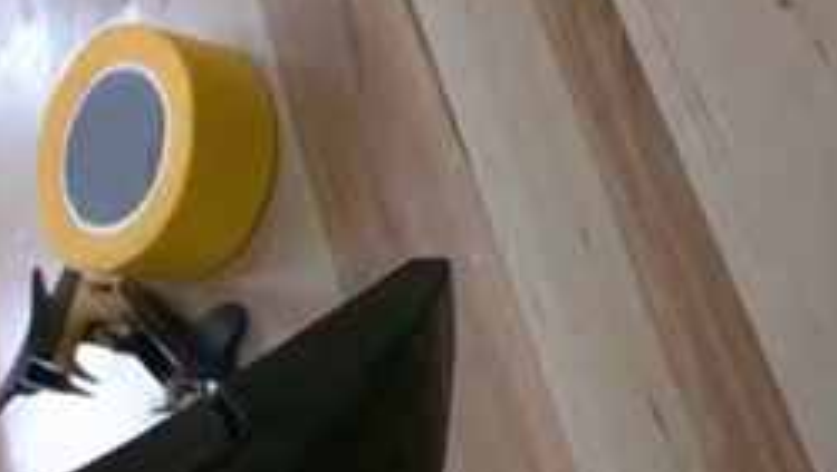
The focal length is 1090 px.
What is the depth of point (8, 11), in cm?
34.1
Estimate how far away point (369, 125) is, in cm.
25.0
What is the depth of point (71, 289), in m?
0.255
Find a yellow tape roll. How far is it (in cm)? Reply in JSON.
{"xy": [159, 115], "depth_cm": 25.4}
